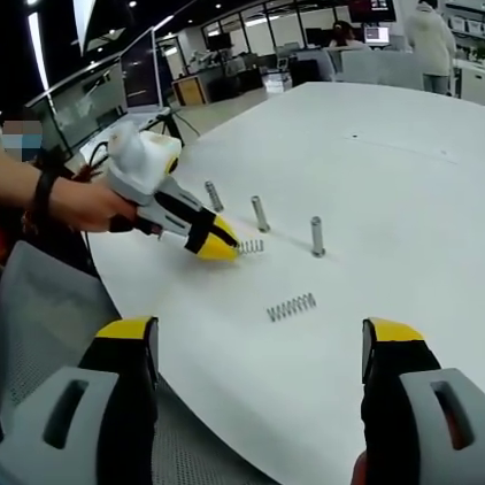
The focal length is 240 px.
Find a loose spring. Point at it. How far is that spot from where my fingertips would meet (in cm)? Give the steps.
Where the fingertips would meet: pixel (263, 328), depth ≈ 12.5 cm
Loose spring: pixel (291, 308), depth ≈ 25.2 cm
Forward = object depth - fingertip depth = 25.2 - 12.5 = 12.7 cm
Right of the fingertips ≈ 3.5 cm
Down from the fingertips ≈ 3.9 cm
Total distance = √(forward² + right² + down²) = √(12.7² + 3.5² + 3.9²) = 13.7 cm
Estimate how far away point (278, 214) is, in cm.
37.7
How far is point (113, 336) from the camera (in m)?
0.07
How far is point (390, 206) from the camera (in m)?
0.33
